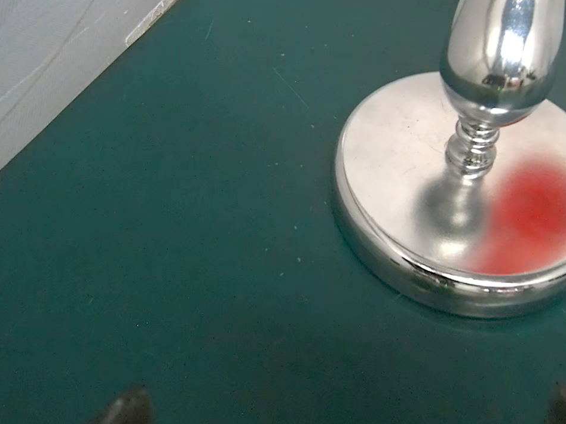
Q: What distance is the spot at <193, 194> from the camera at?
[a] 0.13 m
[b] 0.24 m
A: b
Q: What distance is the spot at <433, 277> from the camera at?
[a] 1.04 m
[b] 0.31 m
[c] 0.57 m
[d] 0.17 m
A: d
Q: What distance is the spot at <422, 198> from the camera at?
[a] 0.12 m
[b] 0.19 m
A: b
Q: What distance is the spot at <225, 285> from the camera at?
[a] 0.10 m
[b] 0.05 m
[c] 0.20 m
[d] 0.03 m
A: c
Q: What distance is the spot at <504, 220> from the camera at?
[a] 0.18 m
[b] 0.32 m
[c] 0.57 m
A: a
